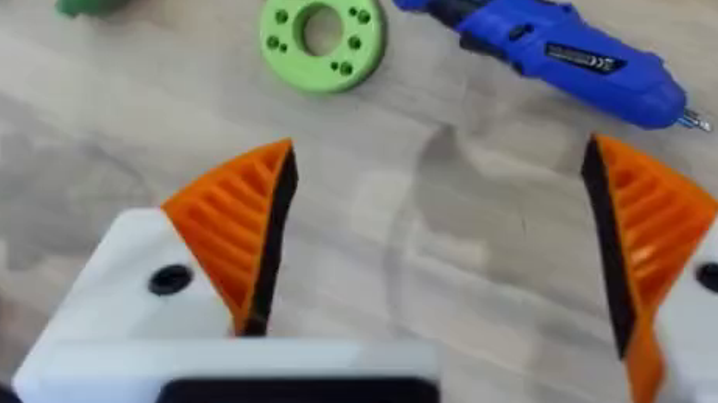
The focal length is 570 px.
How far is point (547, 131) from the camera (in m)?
0.407
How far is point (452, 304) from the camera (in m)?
0.417
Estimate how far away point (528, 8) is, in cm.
37.0
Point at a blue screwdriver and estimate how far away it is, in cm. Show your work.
Position in the image: (520, 28)
Edges: (544, 80), (574, 10)
Apparent span = sqrt((574 - 544)^2 + (80 - 10)^2) = 76 px
Actual span: about 4.9 cm
Distance from the camera = focal length * actual span / apparent span = 570 * 4.9 / 76 = 36.8 cm
